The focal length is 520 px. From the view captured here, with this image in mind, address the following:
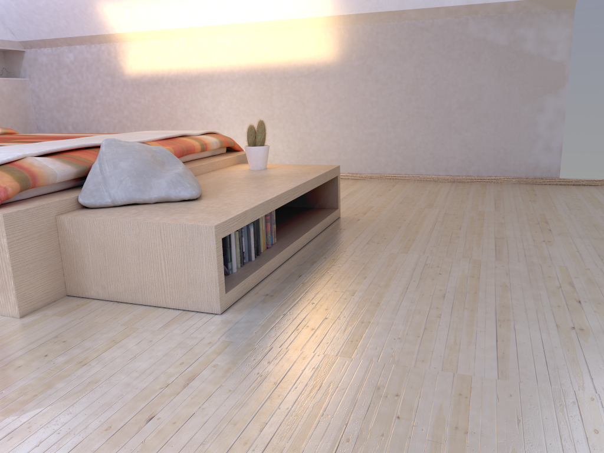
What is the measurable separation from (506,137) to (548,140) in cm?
29

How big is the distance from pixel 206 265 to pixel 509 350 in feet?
3.11

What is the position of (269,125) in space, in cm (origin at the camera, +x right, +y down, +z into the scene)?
(-28, -89, 460)

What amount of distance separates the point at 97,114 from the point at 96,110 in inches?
1.6

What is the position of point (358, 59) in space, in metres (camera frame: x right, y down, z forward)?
(0.46, -1.34, 4.21)

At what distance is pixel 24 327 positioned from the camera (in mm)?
1686

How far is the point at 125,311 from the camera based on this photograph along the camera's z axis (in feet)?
5.86

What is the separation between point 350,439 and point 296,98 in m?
3.71

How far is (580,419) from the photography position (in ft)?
3.72

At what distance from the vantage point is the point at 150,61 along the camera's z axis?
4.84 m

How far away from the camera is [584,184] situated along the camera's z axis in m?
3.86

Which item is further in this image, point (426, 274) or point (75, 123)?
point (75, 123)

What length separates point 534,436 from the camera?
1083 millimetres

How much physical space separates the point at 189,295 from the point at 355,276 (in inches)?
26.2

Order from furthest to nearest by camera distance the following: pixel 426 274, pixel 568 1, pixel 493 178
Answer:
pixel 493 178 > pixel 568 1 > pixel 426 274

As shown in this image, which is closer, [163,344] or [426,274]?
[163,344]

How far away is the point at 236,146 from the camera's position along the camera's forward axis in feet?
11.1

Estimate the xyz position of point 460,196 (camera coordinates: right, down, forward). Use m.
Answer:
(1.09, -0.20, 3.59)

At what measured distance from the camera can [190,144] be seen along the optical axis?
2.88 metres

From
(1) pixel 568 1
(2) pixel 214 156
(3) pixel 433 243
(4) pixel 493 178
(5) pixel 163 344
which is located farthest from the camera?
(4) pixel 493 178

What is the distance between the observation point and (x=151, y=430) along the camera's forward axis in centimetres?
114

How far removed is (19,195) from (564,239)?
237 cm

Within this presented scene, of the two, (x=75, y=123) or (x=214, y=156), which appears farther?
(x=75, y=123)
